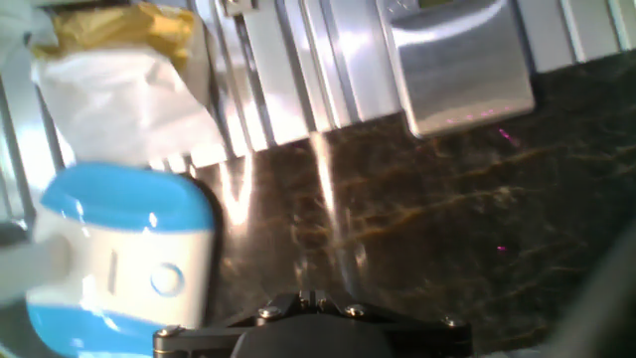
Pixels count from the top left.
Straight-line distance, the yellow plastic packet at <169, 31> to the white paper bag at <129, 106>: 73 mm.
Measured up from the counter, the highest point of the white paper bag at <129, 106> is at 64 mm.
